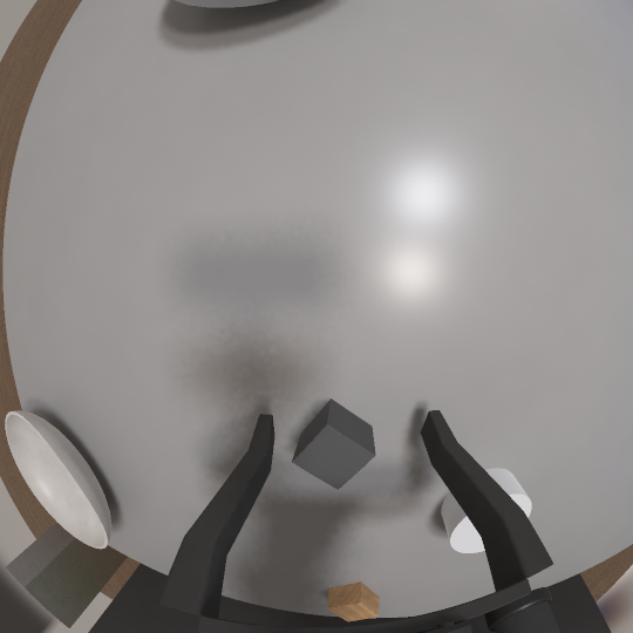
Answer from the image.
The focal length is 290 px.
- Which way is the cube at 334,446 from the fingertips, left or right, and how far, in inches?
- left by 0.3 inches
- Robot, how far up or down in your own frame do you need to shift to line up with the bowl at 56,480, in inches?
- down by 5.9 inches
- up/down in my cam frame to face the block at 353,601
- down
- Operator question: how far should I jog the arm left/right and up/down to center on point 420,227, in inches?
- right by 1.2 inches; up by 3.3 inches
